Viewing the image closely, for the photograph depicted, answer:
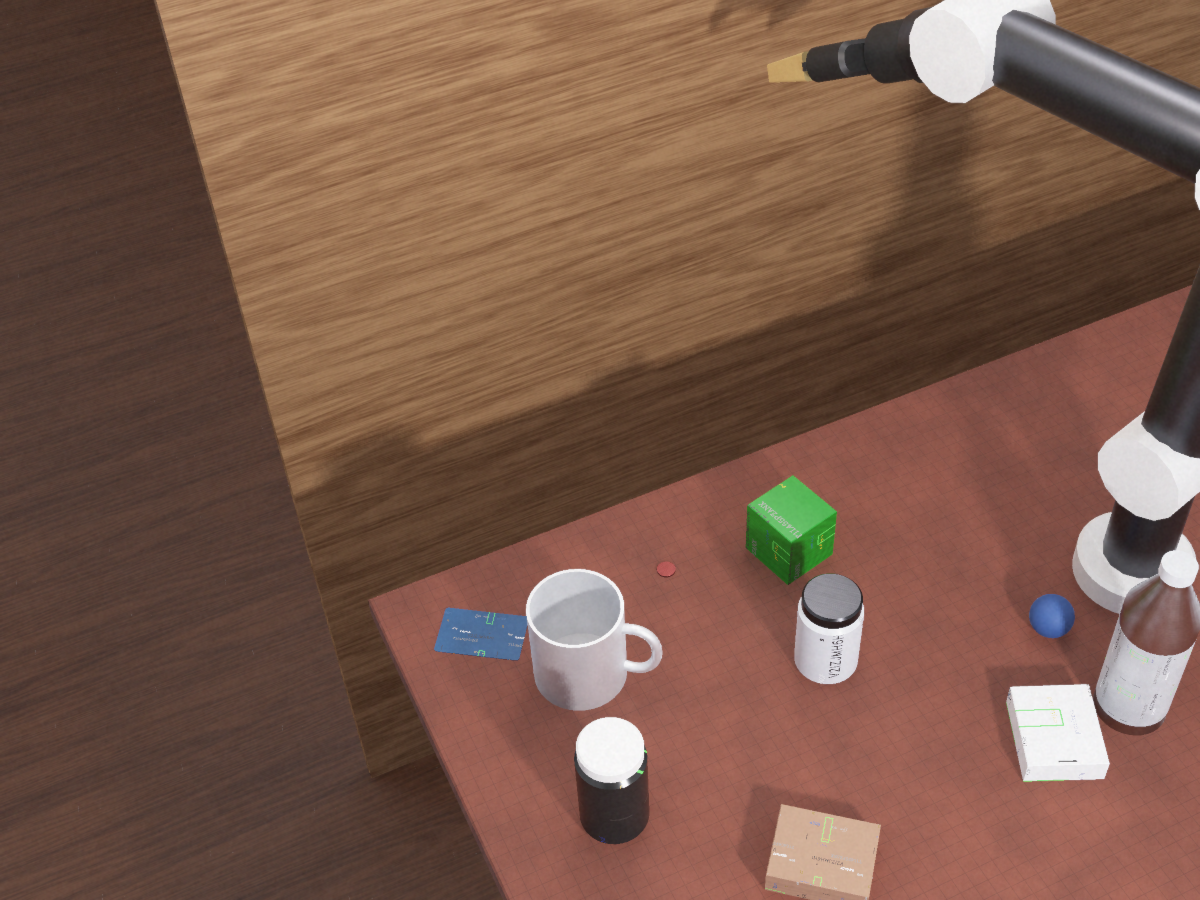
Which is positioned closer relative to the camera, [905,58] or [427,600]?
[905,58]

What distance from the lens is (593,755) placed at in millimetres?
1355

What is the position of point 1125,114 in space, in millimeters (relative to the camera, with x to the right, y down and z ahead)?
(423, -270, 1289)

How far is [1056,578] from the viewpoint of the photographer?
1610mm

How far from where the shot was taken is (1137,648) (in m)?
1.40

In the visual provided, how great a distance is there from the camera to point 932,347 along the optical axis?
2.29 m

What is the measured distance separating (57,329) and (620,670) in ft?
6.47

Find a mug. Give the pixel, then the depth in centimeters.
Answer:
[579,621], 156.9 centimeters

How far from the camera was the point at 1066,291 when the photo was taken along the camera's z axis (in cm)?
233.5

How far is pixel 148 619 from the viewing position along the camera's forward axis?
2.62m

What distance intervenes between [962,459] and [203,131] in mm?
854

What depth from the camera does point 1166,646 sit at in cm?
138.1

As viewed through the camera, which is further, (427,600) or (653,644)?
(427,600)

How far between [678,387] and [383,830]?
80.0cm

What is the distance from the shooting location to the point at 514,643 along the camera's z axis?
62.31 inches

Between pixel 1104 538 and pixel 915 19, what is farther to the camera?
pixel 1104 538

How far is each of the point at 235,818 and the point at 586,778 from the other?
116.4 cm

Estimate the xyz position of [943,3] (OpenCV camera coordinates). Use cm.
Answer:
(30.0, -39.0, 140.0)
